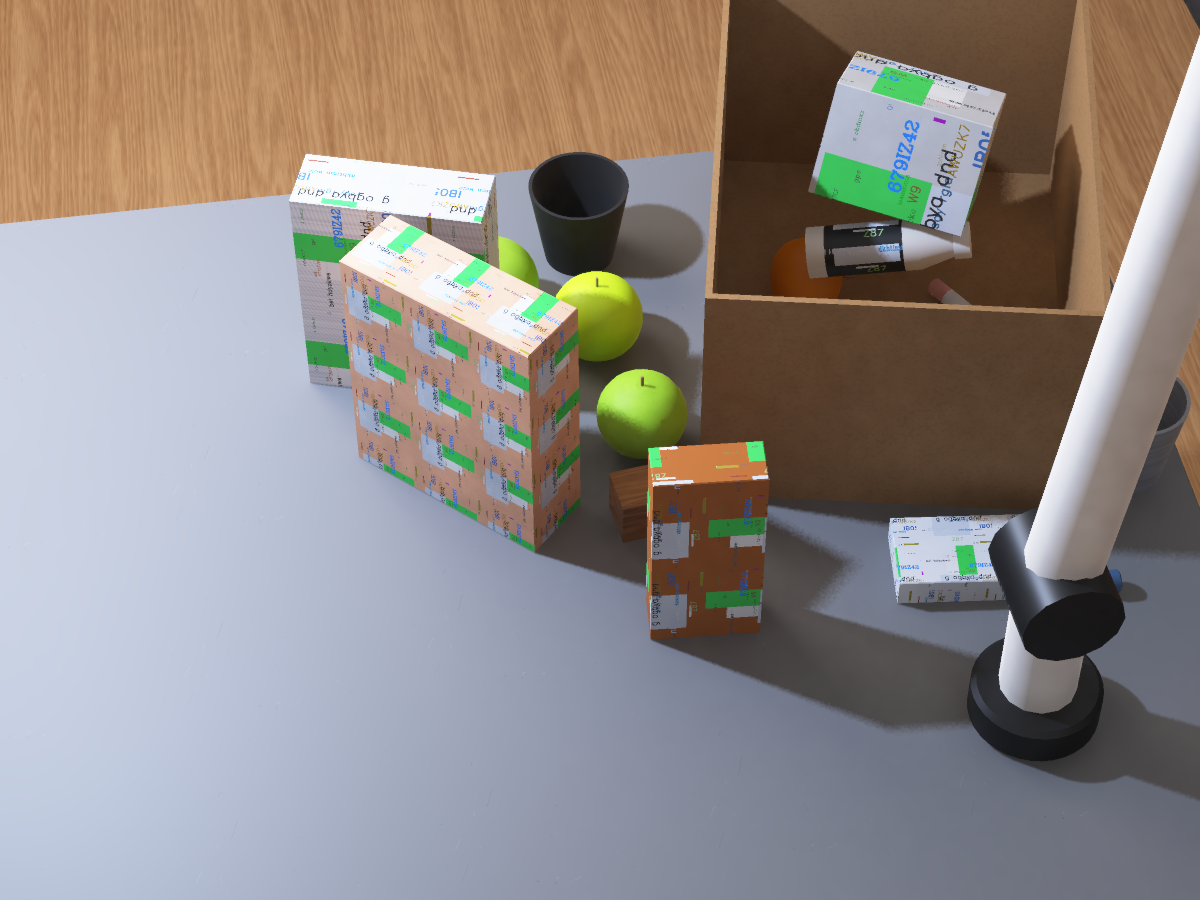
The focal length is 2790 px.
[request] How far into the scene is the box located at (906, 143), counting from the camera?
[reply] That's 2.22 meters.
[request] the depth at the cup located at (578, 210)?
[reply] Depth: 2.42 meters.
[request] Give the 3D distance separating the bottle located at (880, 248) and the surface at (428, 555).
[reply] About 0.44 meters, straight-line.
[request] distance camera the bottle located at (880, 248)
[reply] The bottle located at (880, 248) sits about 2.26 meters away.
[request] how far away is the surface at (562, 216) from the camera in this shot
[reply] Close to 2.33 meters.
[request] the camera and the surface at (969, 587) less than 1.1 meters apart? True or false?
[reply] false
